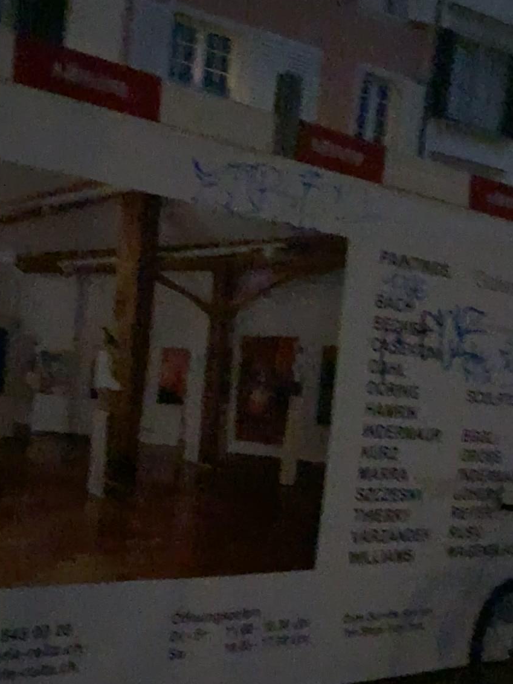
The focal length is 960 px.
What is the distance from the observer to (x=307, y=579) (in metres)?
3.66

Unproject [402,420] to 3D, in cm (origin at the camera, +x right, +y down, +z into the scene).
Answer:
(60, 33, 396)

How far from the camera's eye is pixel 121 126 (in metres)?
3.14

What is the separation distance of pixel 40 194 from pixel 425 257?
171 centimetres

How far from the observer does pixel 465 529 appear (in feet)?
13.8

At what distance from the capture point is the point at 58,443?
3.01 meters

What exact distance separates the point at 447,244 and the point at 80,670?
7.38 ft

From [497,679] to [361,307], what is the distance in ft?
6.34

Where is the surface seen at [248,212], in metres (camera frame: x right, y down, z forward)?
(-0.03, -0.45, 3.42)

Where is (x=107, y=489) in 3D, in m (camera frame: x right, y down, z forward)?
(-0.49, 0.48, 3.11)

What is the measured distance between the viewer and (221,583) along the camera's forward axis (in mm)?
3411

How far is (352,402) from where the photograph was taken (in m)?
3.70

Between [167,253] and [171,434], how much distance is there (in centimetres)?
61

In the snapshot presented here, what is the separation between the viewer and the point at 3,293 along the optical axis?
288cm

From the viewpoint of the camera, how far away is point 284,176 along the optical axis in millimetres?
3553

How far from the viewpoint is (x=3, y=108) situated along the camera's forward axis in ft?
9.45
